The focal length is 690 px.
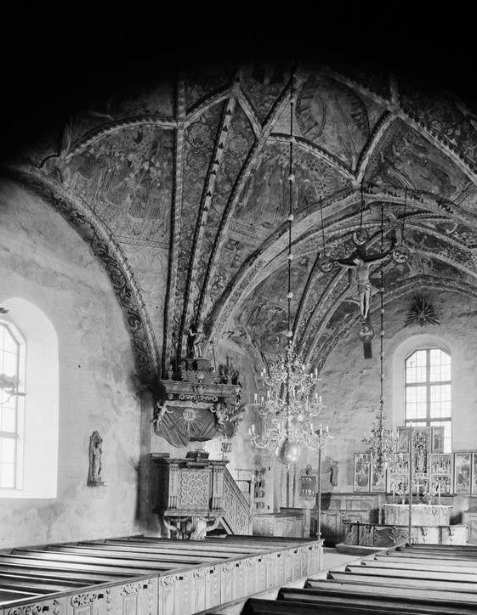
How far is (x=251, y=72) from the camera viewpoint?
37.2 ft

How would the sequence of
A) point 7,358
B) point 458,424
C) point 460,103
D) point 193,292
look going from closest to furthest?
point 460,103
point 7,358
point 193,292
point 458,424

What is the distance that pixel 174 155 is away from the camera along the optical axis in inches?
496

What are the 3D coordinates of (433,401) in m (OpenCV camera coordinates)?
(5.82, 2.79, 20.02)

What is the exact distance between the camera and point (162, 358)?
46.2 feet

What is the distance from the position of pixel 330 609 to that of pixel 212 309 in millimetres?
9608

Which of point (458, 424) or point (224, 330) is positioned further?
point (458, 424)

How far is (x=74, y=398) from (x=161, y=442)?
2.41 meters

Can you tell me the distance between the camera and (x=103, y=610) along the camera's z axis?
664 centimetres

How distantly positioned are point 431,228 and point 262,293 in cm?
487

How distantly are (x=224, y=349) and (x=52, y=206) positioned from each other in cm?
657

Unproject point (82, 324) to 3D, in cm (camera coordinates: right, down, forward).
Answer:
(-285, 33, 1285)

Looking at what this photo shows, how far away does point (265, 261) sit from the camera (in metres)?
14.9

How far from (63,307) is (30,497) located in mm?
3333

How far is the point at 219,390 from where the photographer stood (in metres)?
14.2

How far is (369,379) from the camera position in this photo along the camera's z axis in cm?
2064

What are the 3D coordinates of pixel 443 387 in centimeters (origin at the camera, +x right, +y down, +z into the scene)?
(610, 238, 1996)

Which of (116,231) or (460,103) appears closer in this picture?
(460,103)

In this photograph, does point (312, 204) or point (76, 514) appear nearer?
point (76, 514)

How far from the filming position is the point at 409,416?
20.3m

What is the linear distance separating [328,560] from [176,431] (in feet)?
16.5

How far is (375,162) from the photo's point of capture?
13.0m

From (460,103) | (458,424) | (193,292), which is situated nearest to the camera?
(460,103)
